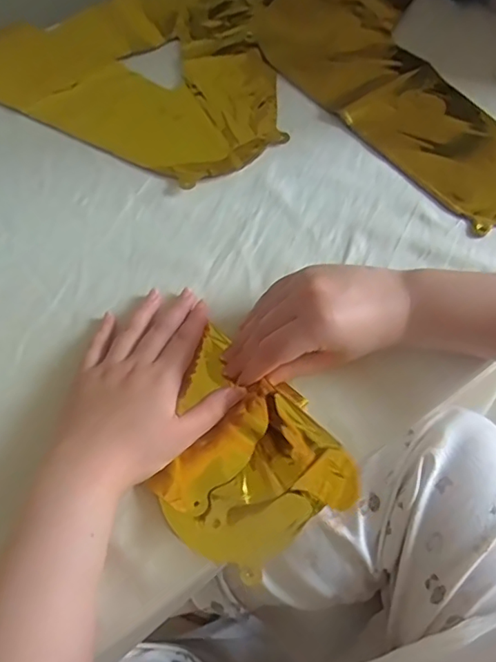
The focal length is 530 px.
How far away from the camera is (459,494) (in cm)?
51.6

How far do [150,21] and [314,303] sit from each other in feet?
1.428

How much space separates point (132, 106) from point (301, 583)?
51.5 centimetres

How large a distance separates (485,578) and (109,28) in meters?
0.689

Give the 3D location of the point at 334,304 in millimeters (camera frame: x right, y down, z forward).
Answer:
(59, -17, 360)

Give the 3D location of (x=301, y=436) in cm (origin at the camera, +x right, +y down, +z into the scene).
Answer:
(3.7, 7.3, 36.3)

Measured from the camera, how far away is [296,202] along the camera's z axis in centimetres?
49.5

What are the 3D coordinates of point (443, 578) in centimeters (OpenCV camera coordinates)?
(19.2, 24.3, 50.3)

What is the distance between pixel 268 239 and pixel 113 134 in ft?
0.630

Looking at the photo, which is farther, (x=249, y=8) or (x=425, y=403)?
(x=249, y=8)

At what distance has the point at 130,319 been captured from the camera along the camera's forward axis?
0.422 metres

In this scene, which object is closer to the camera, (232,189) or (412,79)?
(232,189)

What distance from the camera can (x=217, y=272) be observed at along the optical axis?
1.503ft

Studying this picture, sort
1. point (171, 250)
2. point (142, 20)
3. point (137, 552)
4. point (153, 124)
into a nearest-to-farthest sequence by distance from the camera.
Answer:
point (137, 552) < point (171, 250) < point (153, 124) < point (142, 20)

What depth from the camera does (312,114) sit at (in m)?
0.544

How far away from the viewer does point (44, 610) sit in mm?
293

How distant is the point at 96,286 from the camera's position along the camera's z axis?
1.479 ft

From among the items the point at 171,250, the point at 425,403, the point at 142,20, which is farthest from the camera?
the point at 142,20

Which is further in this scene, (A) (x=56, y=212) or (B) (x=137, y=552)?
(A) (x=56, y=212)

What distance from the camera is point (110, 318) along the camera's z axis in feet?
1.403

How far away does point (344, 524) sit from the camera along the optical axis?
1.756 feet

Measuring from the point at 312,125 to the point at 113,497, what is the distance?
399 millimetres

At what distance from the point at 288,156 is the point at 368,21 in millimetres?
225
